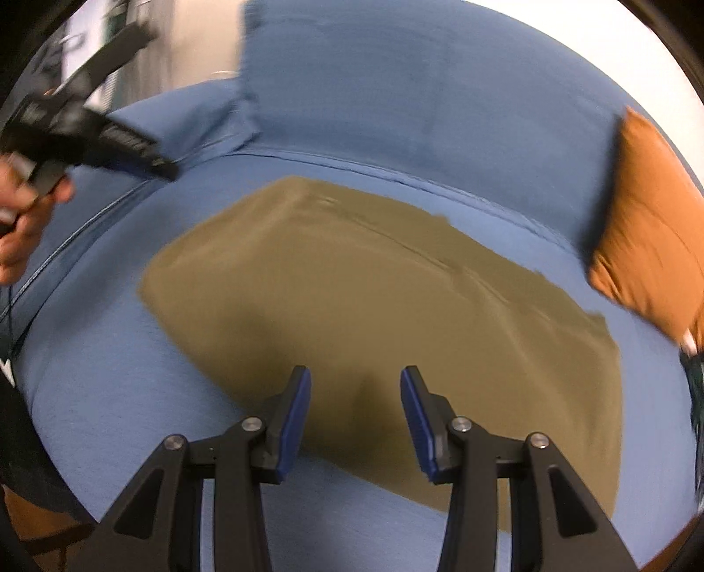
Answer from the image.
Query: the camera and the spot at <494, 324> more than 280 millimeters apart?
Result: Nope.
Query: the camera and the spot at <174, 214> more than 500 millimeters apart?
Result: Nope.
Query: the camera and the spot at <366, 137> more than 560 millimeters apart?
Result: Nope.
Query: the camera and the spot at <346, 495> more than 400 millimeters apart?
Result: Nope.
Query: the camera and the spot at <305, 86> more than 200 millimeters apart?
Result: Yep.
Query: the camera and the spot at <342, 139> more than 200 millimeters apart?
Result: Yep.
